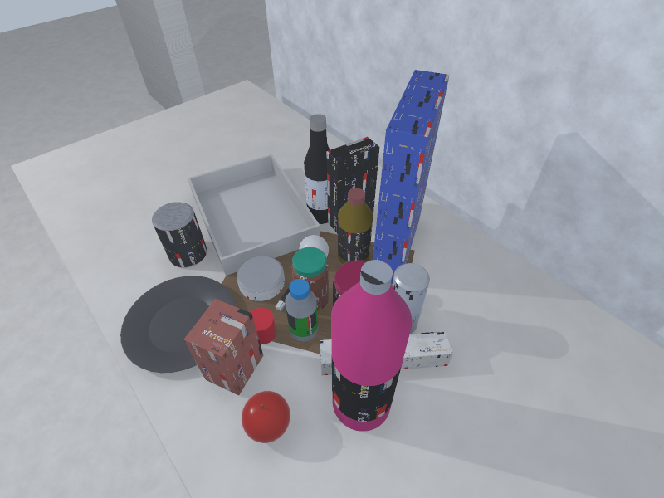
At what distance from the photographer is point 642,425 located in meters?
0.593

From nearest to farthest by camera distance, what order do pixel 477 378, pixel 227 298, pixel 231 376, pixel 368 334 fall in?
pixel 368 334, pixel 231 376, pixel 477 378, pixel 227 298

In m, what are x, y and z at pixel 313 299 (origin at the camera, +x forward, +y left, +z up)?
(0.633, 0.029, -0.077)

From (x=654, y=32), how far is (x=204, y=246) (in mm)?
792

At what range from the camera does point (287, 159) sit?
1.029 metres

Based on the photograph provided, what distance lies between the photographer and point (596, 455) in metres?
0.567

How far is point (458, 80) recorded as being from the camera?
2.781 feet

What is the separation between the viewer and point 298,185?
3.153ft

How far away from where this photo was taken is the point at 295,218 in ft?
2.892

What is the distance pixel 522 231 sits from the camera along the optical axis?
910 millimetres

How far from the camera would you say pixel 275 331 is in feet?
2.277

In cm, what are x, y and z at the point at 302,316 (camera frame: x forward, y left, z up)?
(63.1, 4.5, -10.4)

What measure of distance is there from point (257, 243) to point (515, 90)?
0.572 metres

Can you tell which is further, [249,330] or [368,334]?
[249,330]

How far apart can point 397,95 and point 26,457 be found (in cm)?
157.6

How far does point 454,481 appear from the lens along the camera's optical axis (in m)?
0.547

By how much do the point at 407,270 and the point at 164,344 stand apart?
41.6 centimetres

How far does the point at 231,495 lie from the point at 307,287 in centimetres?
29.2

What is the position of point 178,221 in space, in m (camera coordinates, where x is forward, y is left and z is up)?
(0.726, 0.272, 0.049)

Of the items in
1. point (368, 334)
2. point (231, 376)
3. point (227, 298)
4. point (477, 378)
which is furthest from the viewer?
point (227, 298)

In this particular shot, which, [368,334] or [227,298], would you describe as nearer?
[368,334]

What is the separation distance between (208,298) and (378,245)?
0.319 metres

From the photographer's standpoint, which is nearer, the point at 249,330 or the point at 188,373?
the point at 249,330
